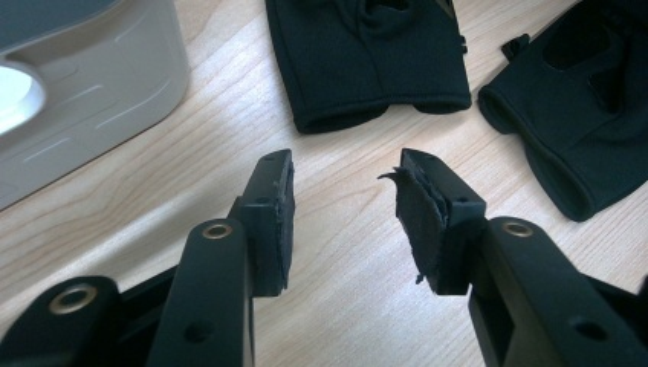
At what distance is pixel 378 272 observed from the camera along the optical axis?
14.9 centimetres

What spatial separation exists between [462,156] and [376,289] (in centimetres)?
8.1

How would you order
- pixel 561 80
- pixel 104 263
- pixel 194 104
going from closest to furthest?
pixel 104 263 → pixel 194 104 → pixel 561 80

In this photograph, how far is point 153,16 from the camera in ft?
0.33

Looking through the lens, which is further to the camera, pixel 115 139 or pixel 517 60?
pixel 517 60

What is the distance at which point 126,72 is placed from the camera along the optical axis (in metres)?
0.11

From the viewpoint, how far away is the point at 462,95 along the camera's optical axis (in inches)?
6.40

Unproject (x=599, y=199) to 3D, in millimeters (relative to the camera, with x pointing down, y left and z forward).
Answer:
(8, -136, 161)

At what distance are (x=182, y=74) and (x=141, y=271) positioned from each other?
0.08m

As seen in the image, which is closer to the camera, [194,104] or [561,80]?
[194,104]

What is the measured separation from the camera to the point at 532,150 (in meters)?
0.17

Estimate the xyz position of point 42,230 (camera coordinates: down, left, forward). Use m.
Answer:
(0.019, 0.112, 0.131)

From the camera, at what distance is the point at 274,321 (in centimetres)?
13.7

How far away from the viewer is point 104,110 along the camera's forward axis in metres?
0.11

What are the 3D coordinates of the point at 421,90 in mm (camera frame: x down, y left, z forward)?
(-43, -46, 155)

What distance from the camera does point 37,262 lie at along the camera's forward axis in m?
0.13

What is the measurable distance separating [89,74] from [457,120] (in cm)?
16.1

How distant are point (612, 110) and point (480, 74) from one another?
0.07 meters

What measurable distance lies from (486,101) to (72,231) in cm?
20.2

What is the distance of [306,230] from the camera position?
0.486ft

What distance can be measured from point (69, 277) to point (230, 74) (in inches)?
4.32

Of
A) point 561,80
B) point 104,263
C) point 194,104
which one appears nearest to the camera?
point 104,263

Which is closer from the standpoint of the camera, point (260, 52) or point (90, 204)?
point (90, 204)
